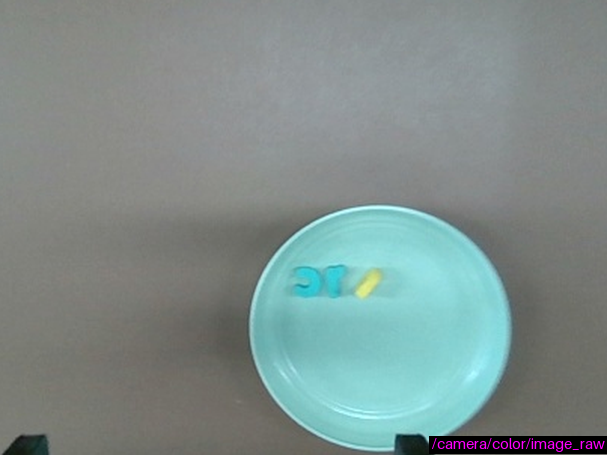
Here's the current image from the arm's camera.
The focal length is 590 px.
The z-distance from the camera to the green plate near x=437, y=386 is 47.5 cm.
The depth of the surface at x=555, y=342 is 47.6 cm.
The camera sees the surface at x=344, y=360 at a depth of 48.0 cm.
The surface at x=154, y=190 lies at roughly 47.6 cm from the camera.
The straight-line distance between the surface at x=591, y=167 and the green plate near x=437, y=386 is 20.5 cm.
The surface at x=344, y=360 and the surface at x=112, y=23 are 33.1 cm apart.
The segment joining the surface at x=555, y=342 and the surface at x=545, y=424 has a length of 6.9 cm.
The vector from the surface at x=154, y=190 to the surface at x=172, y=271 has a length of 7.0 cm.
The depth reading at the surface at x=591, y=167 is 45.6 cm.
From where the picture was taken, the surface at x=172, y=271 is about 48.5 cm away.
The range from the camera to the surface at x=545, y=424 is 48.6 cm.
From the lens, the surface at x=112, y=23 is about 45.8 cm away.
